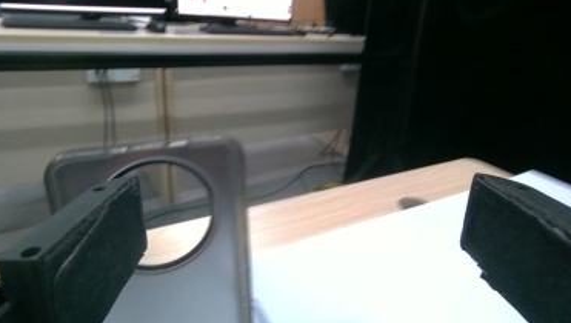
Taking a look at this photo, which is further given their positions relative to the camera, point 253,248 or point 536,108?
point 536,108

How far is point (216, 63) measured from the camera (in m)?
0.979

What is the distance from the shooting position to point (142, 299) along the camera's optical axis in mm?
151

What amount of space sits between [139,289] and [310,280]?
0.584 feet

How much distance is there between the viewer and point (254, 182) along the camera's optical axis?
1827mm

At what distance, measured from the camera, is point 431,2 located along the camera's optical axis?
130.2cm

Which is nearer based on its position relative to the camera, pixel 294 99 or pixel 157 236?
pixel 157 236

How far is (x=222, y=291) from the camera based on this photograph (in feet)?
0.539

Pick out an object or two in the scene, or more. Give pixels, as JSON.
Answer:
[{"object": "grey plate", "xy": [197, 242]}]

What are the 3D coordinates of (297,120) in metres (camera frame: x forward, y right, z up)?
(1.814, 0.064, 0.220)

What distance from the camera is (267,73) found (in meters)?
1.582

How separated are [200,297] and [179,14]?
1619 millimetres

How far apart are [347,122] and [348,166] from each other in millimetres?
560

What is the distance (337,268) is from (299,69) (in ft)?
4.853

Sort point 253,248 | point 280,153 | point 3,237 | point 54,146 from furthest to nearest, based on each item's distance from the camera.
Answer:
1. point 280,153
2. point 3,237
3. point 54,146
4. point 253,248

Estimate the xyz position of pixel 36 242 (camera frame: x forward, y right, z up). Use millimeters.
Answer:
(58, -45, -15)

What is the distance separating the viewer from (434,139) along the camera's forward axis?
5.125 feet

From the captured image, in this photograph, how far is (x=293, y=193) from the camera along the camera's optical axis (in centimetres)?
177.1
